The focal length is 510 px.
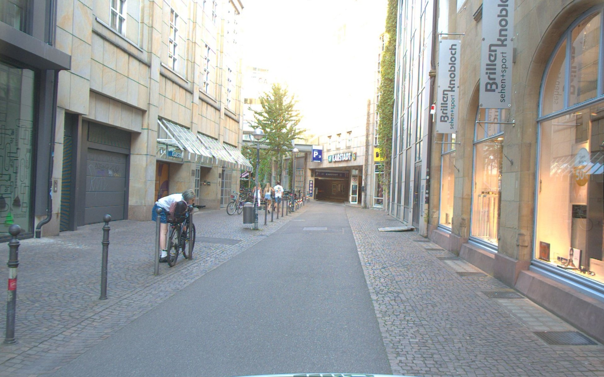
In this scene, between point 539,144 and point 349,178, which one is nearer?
point 539,144

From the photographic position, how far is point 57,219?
12.9 m

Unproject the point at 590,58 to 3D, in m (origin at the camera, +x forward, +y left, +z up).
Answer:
(7.52, -4.20, 1.79)

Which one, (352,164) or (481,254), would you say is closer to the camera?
(481,254)

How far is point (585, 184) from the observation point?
7.17 meters

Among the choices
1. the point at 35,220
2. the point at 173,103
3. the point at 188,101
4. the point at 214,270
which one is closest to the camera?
the point at 214,270

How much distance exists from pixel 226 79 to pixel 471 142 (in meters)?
20.7

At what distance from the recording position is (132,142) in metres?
18.6

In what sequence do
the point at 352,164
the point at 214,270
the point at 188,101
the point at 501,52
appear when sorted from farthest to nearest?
1. the point at 352,164
2. the point at 188,101
3. the point at 214,270
4. the point at 501,52

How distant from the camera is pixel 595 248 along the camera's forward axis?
21.6ft

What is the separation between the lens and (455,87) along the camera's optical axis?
12.2m

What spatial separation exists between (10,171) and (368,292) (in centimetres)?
937

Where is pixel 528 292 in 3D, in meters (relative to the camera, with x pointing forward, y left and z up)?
(7.34, -3.20, -1.47)

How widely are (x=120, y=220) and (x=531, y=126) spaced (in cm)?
1456

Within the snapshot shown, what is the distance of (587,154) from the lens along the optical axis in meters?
6.27

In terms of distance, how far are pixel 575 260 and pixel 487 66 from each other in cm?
323

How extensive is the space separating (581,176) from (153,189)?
52.0 feet

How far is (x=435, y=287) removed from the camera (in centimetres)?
781

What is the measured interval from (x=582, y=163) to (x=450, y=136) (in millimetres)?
7209

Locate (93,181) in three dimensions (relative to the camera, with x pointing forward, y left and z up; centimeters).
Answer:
(1620, 681, 12)

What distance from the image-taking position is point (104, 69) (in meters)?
15.2

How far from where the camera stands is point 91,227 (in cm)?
1529

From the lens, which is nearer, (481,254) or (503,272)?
(503,272)
